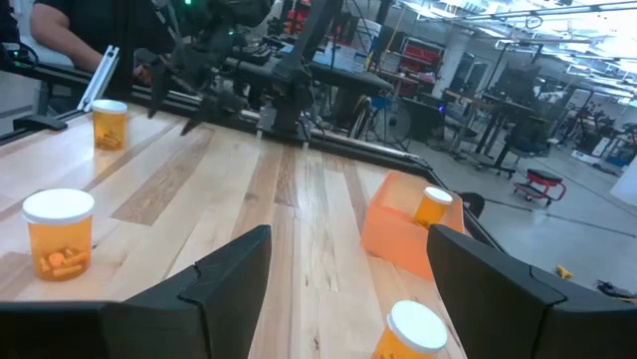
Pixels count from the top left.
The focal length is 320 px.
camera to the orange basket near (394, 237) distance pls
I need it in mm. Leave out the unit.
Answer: 424
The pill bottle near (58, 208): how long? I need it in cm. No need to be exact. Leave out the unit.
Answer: 8
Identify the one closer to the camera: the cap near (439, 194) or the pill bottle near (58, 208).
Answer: pill bottle
